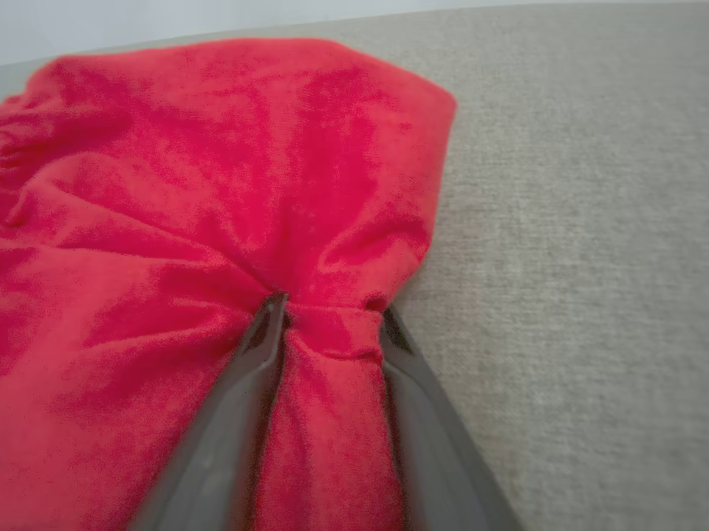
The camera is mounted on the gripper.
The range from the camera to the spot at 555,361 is 3.3 in.
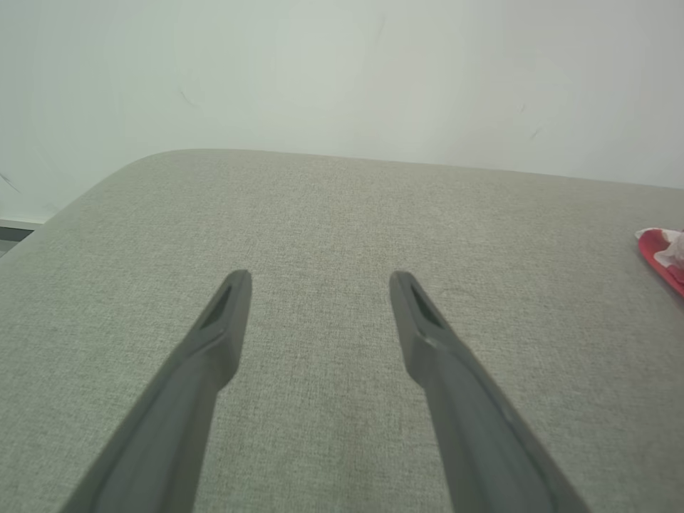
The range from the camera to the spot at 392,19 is 20.0 in.
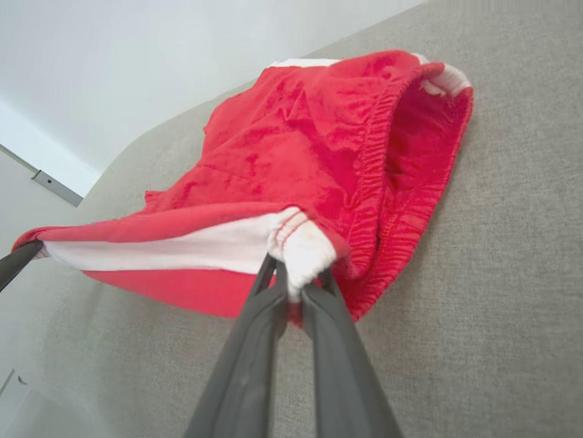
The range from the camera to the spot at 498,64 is 7.7 in.
